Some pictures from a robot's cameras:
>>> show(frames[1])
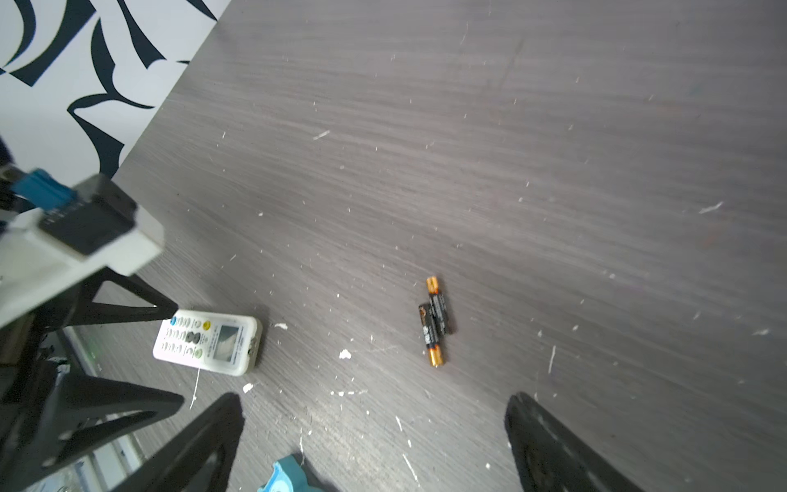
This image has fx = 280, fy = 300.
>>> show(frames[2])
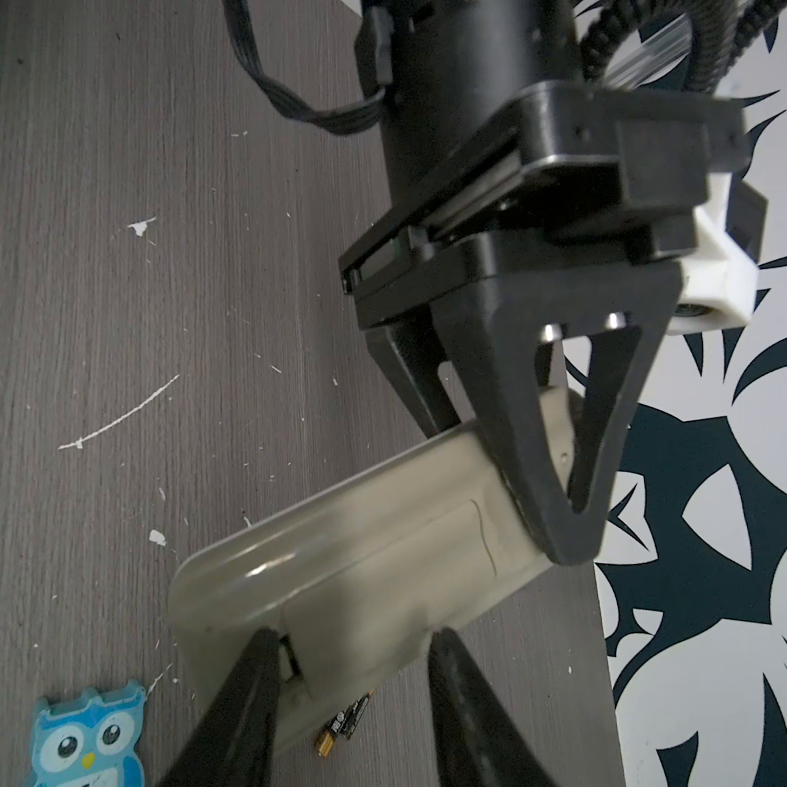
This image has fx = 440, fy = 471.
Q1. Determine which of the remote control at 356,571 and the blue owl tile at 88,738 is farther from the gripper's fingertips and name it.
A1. blue owl tile

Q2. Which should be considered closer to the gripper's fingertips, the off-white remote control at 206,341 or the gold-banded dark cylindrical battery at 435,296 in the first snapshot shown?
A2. gold-banded dark cylindrical battery

